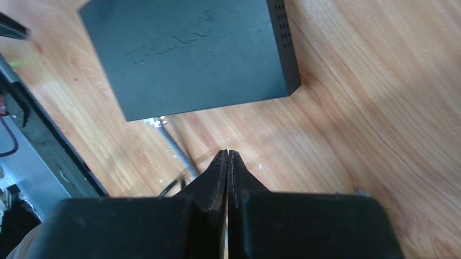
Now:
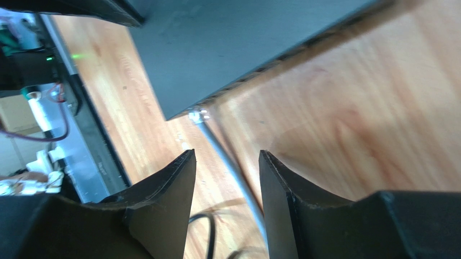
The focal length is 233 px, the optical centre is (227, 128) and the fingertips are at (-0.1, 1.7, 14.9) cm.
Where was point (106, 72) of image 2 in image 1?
[52, 68]
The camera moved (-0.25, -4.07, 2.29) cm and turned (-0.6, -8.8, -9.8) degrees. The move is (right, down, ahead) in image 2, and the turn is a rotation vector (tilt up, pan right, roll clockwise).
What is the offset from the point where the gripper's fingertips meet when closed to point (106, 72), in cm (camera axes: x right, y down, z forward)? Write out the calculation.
In image 1: (52, 68)
Lens distortion: small
Corrected for the turn = (52, 68) rotated by (0.6, 8.8, 9.8) degrees = (113, 47)
Disparity in y = 47 - 72 = -25 px
Pixels from centre = 47 - 128 = -81 px
Depth = (focal length * move down - pixels from centre * move ahead) / disparity = (233 * (-4.07) - (-81) * 2.29) / (-25) = (-948.31 - (-185.49)) / (-25) = -762.82 / (-25) = 30.5 cm
Right of the camera ≈ -16.0 cm
Down from the camera ≈ -7.5 cm
From the fingertips = (right, down, depth) - fingertips = (-16.0, -7.5, 30.5) - (-0.1, 1.7, 14.9) = (-15.9, -9.2, 15.6) cm
Between the fingers? no
